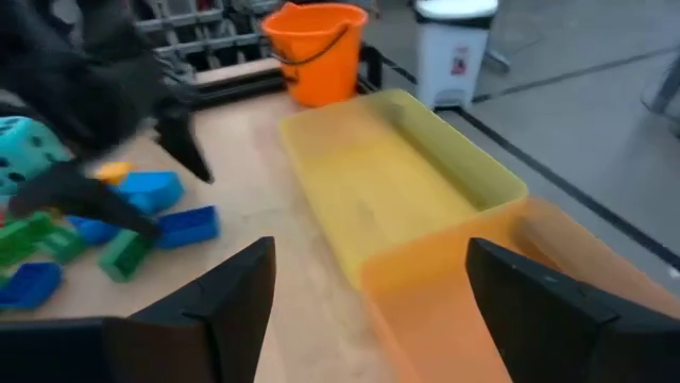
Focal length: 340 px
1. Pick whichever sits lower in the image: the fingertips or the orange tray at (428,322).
The orange tray at (428,322) is lower in the image.
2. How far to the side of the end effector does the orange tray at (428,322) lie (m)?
Roughly 0.064 m to the right.
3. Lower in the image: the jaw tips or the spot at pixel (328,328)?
The spot at pixel (328,328) is lower in the image.
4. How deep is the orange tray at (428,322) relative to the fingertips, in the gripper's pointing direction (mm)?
I'd say 142 mm.
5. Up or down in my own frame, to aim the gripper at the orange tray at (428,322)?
Move the gripper down.
